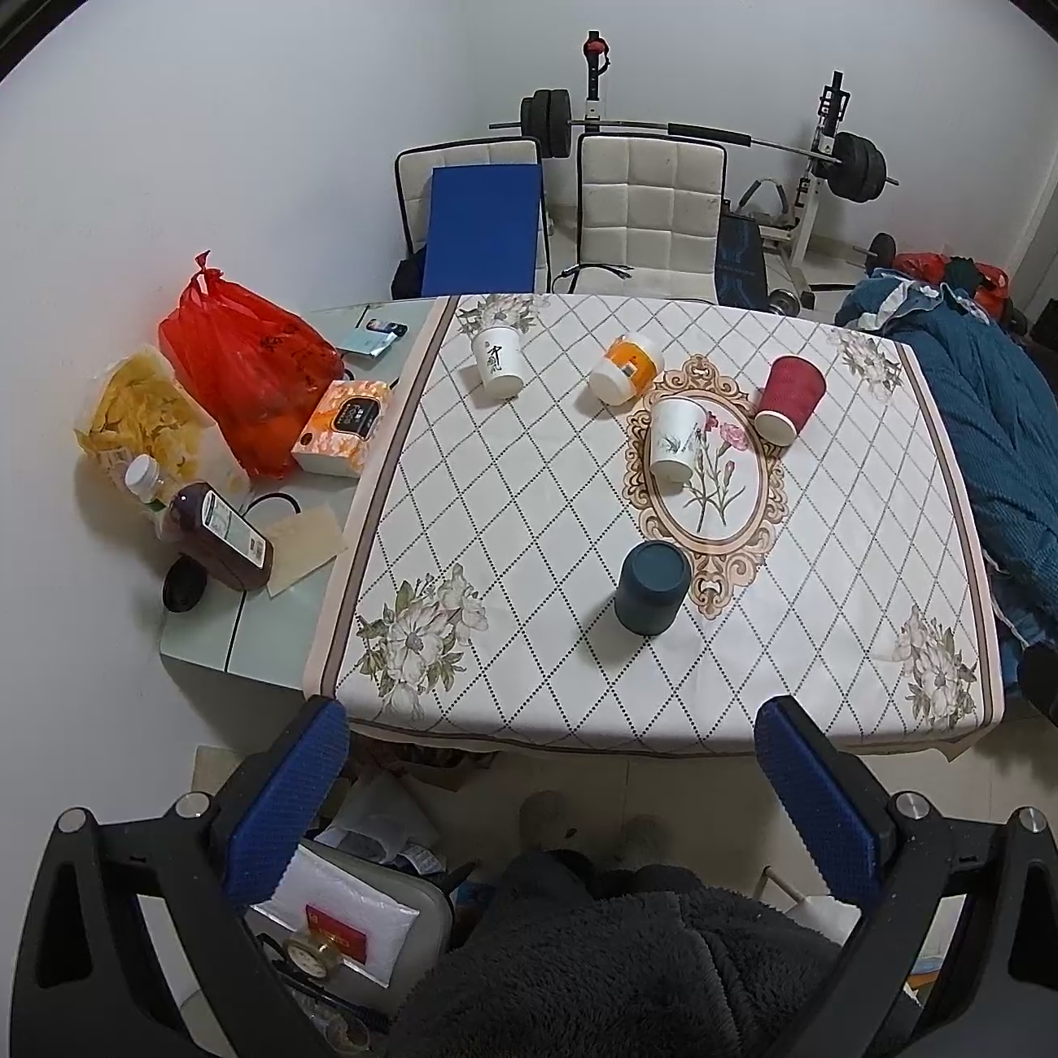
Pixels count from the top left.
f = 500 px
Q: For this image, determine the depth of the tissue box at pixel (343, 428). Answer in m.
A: That's 0.616 metres.
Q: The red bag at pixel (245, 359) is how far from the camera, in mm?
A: 550 millimetres, roughly.
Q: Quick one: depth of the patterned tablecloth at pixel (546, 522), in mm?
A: About 597 millimetres from the camera.
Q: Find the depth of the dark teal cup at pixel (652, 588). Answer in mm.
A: The depth is 441 millimetres.
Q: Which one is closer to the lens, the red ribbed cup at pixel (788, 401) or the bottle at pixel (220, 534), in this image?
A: That's the bottle.
